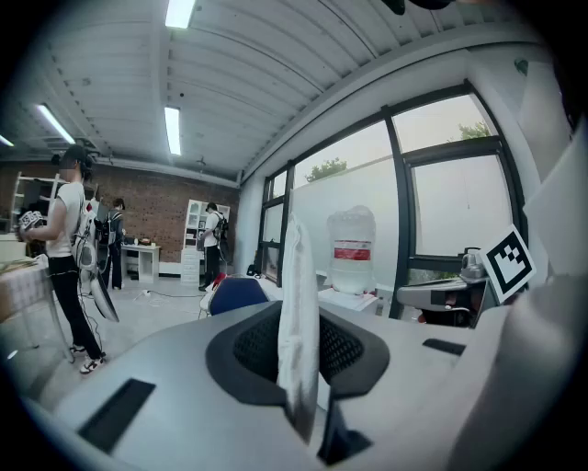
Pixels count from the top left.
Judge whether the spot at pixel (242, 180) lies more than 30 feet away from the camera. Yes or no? no
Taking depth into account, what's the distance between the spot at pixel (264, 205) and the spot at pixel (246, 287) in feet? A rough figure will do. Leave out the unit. 8
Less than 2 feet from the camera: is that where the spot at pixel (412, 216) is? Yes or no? no
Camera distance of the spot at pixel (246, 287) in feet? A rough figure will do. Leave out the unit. 3
